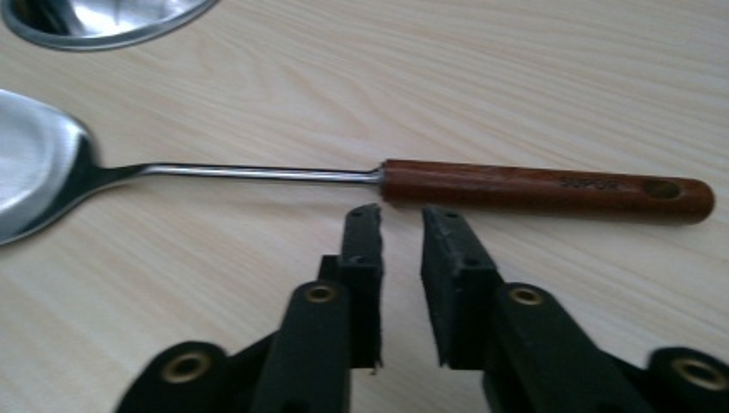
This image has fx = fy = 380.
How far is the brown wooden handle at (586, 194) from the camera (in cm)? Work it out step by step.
Physical size ≈ 12.2 cm
Edge pixels: (384, 181), (712, 203)
Size in pixels = sqrt((712 - 384)^2 + (203 - 181)^2) = 329 px
Depth = focal length * physical size / size in pixels = 380 * 12.2 / 329 = 14.1 cm
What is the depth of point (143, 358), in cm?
13.0
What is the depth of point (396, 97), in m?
0.191
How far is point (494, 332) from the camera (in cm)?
7.1
